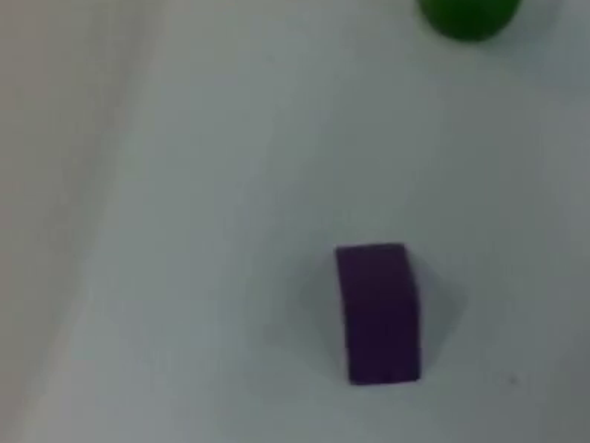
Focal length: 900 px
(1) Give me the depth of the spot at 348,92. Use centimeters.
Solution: 39.5 cm
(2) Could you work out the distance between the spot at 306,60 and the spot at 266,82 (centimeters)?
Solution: 2.0 cm
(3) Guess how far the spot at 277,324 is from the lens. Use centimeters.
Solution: 36.7 cm
